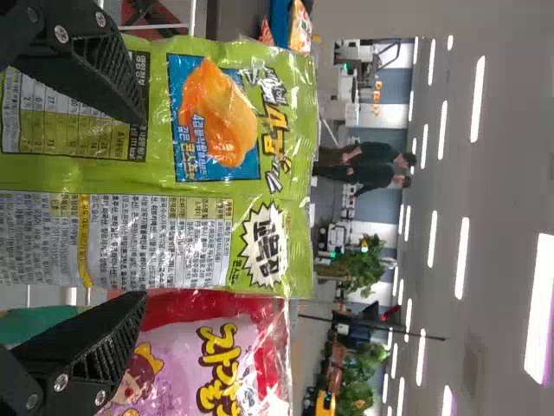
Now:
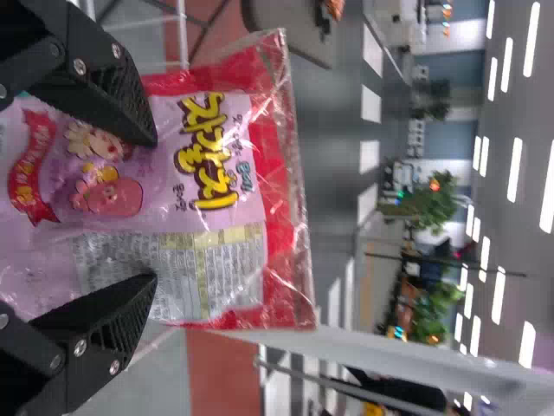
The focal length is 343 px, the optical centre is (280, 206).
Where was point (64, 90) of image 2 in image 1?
on the gripper
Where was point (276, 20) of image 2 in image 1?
hidden
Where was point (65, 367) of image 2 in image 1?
on the gripper
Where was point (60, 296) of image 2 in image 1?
out of view
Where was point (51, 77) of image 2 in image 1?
on the gripper
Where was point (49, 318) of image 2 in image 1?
on the gripper
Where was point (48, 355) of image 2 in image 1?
on the gripper
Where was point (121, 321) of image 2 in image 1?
on the gripper
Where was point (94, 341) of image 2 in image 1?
on the gripper
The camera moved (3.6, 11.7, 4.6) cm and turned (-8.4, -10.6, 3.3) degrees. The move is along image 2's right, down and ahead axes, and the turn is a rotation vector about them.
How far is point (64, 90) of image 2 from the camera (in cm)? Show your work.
In image 1: it moves with the camera, so can't triangulate
Depth by eye ≈ 11.6 cm
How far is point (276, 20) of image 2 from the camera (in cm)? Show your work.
In image 1: hidden, so can't triangulate
Depth by eye ≈ 94.9 cm
